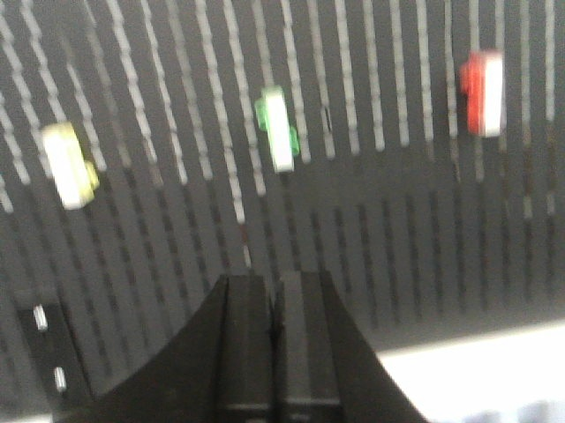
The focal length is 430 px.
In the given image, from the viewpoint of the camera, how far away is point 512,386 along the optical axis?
0.30 m

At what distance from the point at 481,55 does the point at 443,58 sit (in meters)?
0.02

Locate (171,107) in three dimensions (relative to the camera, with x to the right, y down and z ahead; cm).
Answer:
(-6.2, -5.2, 26.4)

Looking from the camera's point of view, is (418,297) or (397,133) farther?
(418,297)

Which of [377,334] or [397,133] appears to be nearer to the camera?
[397,133]

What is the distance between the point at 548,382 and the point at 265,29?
30.2 cm

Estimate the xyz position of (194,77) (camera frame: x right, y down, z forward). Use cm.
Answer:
(-4.7, -6.9, 26.1)

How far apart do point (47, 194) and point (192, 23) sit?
138mm

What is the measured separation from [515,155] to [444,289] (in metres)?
0.10

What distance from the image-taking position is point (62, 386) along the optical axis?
0.31 metres

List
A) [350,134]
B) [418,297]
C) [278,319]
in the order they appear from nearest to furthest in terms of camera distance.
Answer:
[278,319] < [350,134] < [418,297]

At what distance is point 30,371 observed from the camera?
0.993 ft

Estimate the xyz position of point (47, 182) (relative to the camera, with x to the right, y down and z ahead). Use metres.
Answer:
(-0.139, -0.006, 0.270)

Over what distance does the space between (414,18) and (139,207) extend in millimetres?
206

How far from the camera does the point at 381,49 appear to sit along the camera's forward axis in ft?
0.87

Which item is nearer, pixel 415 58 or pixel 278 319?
pixel 278 319

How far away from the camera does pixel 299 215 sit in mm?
288

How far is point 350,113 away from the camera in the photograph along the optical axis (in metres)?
0.27

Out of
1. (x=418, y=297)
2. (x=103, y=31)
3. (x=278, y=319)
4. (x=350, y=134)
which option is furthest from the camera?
(x=418, y=297)

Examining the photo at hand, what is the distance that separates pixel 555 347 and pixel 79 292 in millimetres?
327

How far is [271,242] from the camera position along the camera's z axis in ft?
0.96

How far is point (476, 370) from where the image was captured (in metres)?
0.30

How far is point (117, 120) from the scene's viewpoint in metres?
0.26
